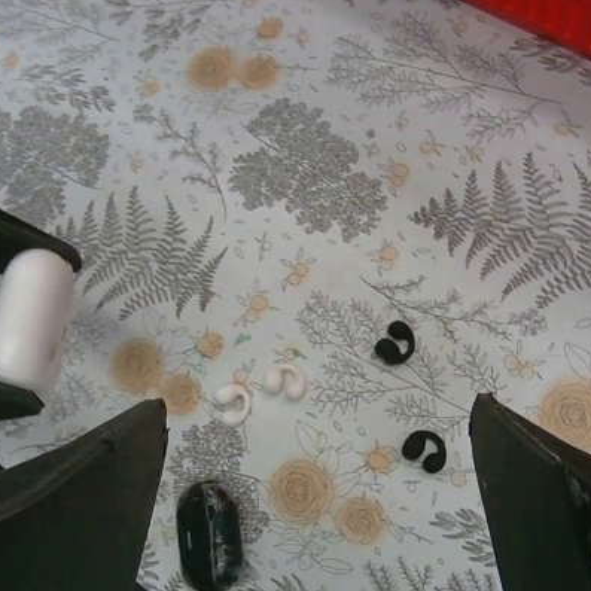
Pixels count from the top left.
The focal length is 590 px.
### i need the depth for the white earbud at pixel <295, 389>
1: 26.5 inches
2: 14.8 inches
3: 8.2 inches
2: 14.8 inches

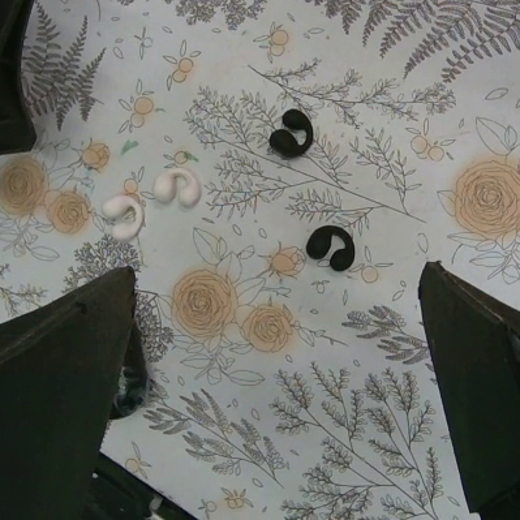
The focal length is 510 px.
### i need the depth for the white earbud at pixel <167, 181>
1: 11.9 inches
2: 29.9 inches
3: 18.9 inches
1: 11.9 inches

